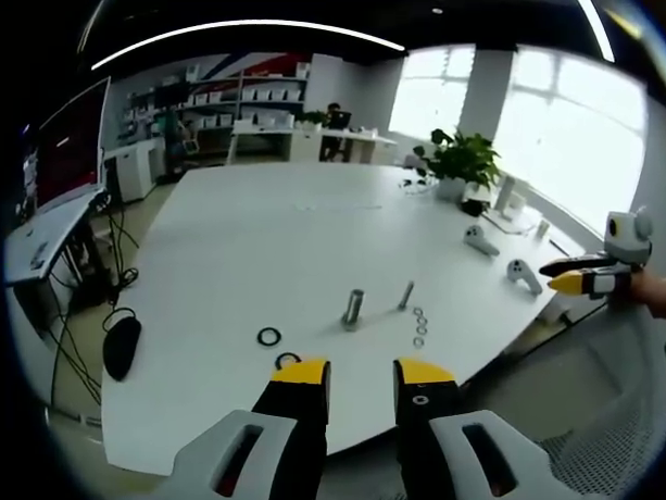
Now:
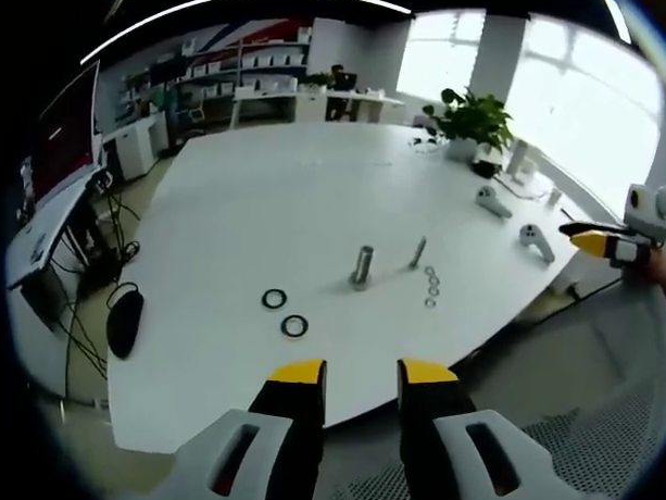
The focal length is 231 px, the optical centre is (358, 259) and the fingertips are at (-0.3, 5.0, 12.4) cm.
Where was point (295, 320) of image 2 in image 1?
[288, 357]
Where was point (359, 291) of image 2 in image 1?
[350, 332]
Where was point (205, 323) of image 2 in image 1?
[201, 355]
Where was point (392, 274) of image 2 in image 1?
[382, 315]
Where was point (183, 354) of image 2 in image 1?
[178, 383]
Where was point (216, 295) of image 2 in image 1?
[212, 329]
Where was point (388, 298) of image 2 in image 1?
[378, 338]
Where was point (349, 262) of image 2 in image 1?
[340, 305]
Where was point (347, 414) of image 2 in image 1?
[345, 444]
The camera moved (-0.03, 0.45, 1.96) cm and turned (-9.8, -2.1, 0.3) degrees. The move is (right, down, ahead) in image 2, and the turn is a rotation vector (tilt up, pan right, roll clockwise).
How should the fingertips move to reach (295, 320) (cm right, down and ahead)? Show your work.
Same point in image 1: (288, 357)
Lens distortion: small
Without the rotation = (288, 357) rotated by (9.8, 2.1, -0.3) degrees = (301, 313)
Shift in y = 313 − 320 = -7 px, too small to triangulate
Estimated depth ≈ 28.3 cm
Right of the camera ≈ -8.2 cm
Down from the camera ≈ 7.9 cm
Offset = (right, down, depth) − fingertips = (-8.2, 7.9, 28.3) − (-0.3, 5.0, 12.4) = (-7.9, 2.9, 15.9) cm
Between the fingers? no
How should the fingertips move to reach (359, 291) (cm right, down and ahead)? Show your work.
Same point in image 1: (350, 332)
Lens distortion: small
Without the rotation = (350, 332) rotated by (9.8, 2.1, -0.3) degrees = (359, 290)
Shift in y = 290 − 291 = -1 px, too small to triangulate
Estimated depth ≈ 33.1 cm
Right of the camera ≈ 0.0 cm
Down from the camera ≈ 4.7 cm
Offset = (right, down, depth) − fingertips = (0.0, 4.7, 33.1) − (-0.3, 5.0, 12.4) = (0.3, -0.3, 20.7) cm
Between the fingers? no
